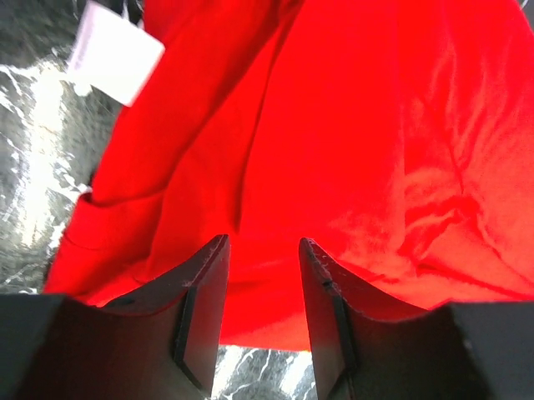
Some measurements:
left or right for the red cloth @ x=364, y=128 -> Right
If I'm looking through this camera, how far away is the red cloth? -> Roughly 16.7 cm
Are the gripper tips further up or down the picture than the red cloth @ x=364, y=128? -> Down
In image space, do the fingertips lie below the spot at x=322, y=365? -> No
